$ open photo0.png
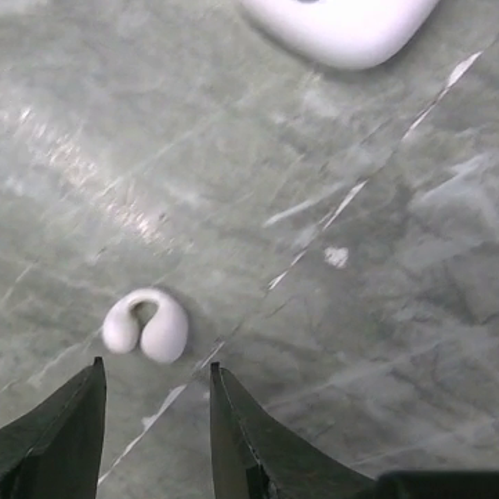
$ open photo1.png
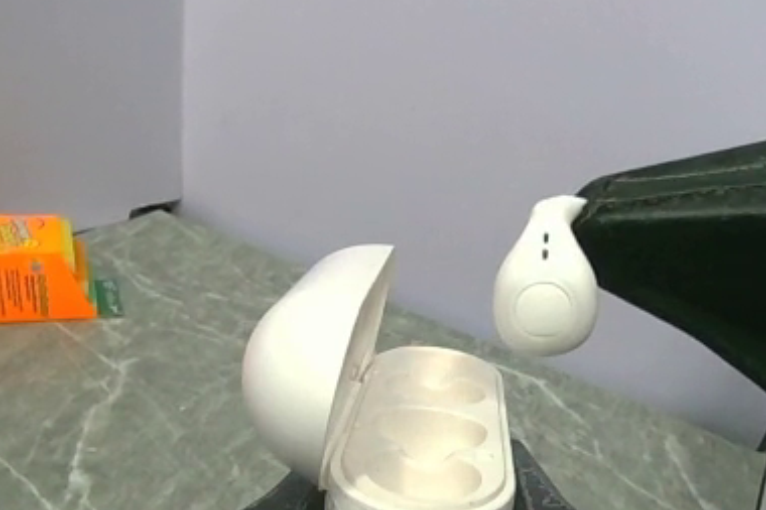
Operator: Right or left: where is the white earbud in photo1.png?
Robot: right
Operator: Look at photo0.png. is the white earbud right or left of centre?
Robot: left
